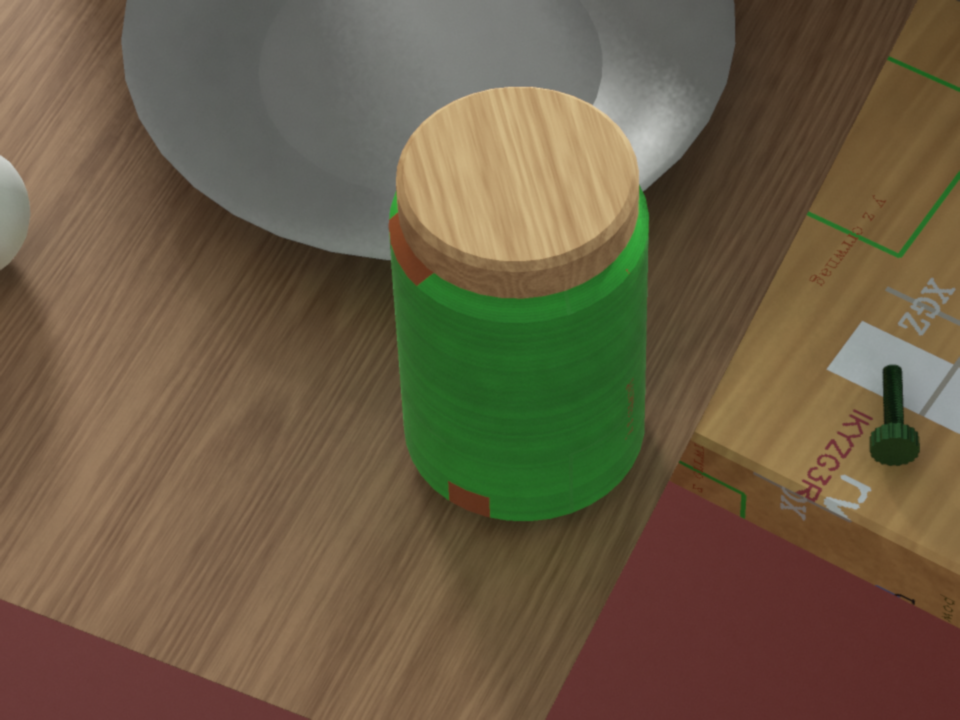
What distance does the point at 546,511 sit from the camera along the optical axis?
3.110 feet

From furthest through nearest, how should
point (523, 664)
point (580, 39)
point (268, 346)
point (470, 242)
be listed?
1. point (580, 39)
2. point (268, 346)
3. point (523, 664)
4. point (470, 242)

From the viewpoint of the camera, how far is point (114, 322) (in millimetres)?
1007

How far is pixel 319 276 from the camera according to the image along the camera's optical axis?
3.331ft

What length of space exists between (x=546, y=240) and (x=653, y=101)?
17.9 cm

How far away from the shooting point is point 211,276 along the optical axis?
3.335 feet

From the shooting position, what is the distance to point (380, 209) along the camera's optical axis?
1020 millimetres

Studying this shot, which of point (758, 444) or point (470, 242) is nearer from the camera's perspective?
point (470, 242)

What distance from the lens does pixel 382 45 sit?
3.501 ft

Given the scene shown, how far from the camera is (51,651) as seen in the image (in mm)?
1649

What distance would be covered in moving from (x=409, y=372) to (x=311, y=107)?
0.15 meters

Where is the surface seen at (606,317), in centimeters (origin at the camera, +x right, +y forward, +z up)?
(3.4, 89.0, 1.1)

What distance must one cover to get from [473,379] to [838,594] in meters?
0.78

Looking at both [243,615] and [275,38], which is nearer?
[243,615]

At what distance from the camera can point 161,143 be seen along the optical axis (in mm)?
1019

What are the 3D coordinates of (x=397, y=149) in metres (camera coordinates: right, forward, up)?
(-0.026, 1.040, 0.066)

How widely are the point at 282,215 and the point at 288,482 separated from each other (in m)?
0.09

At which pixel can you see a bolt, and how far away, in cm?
(894, 432), 95.7 cm
